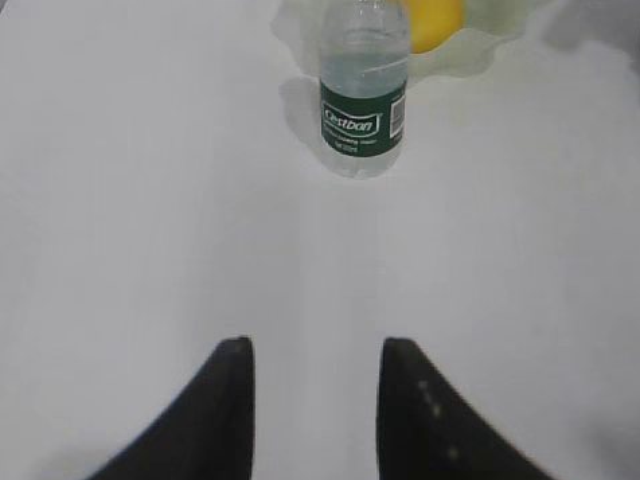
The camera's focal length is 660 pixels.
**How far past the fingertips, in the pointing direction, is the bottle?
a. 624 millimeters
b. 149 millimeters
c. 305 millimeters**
c

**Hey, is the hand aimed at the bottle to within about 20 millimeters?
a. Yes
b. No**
b

